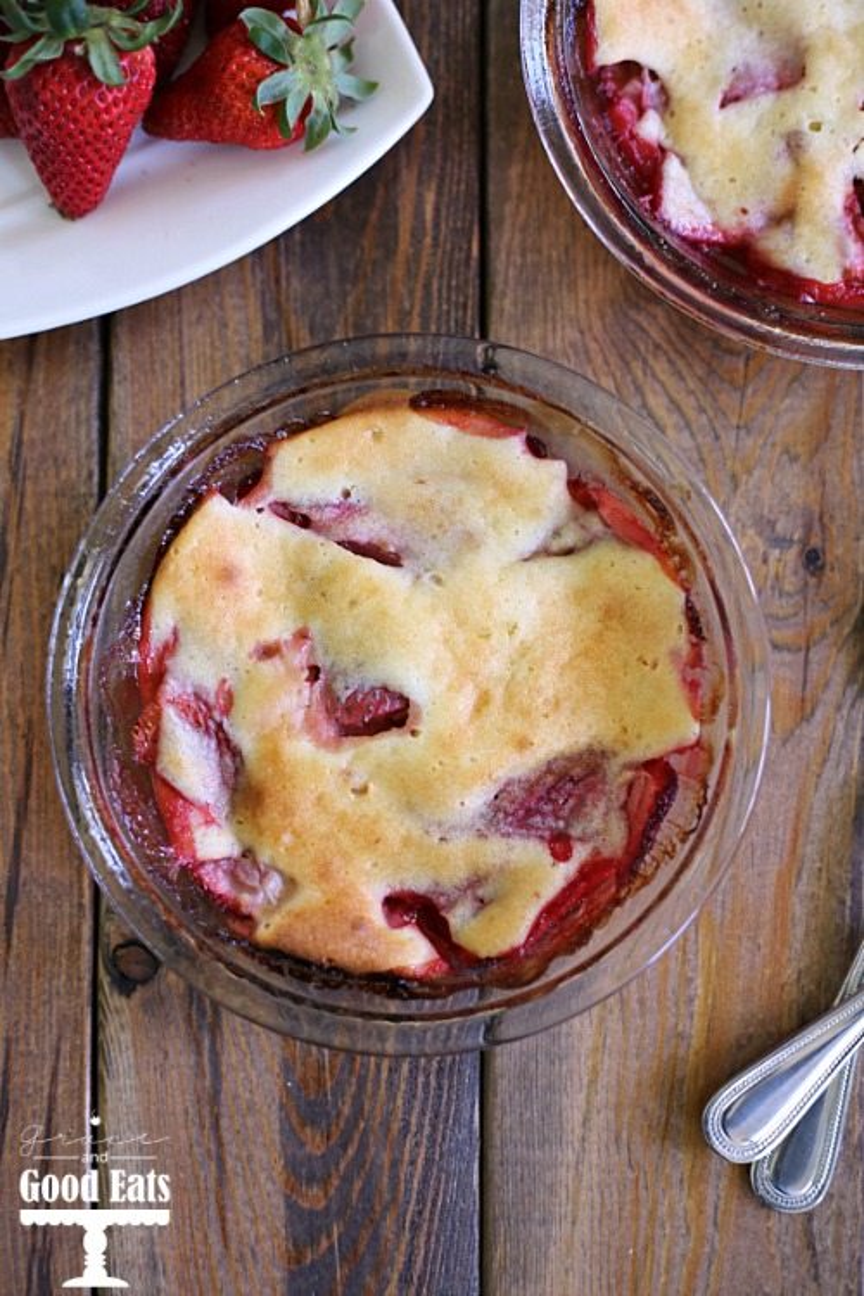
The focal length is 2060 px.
[request] Quick check: width of the round glass baking dish at <116, 698>? Measure in centimetres.
[reply] ~16.3 cm
[request] If I'm looking through this camera, how far away is the round glass baking dish at <116, 698>? Measure in centimetres.
[reply] ~47.2 cm
